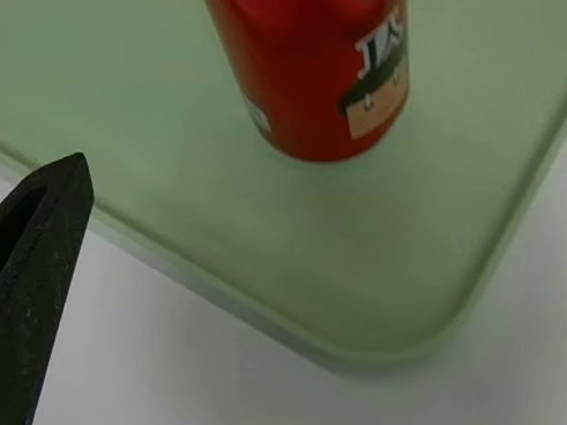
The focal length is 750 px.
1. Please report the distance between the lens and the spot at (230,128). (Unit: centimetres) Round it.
27 cm
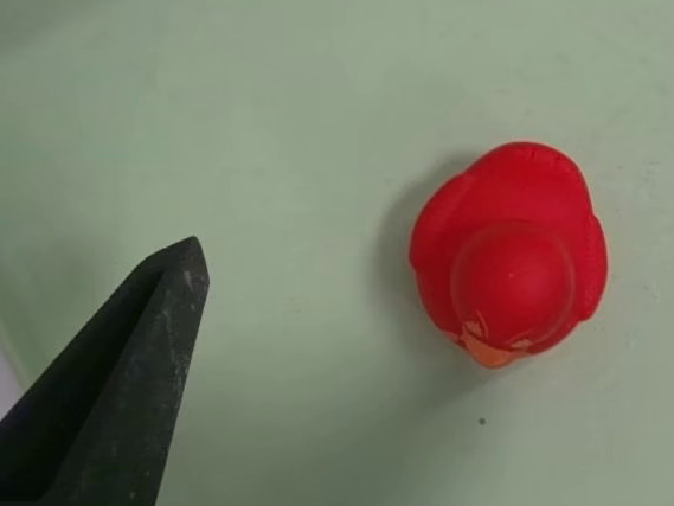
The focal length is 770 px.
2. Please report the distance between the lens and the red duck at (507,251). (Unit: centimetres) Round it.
15 cm
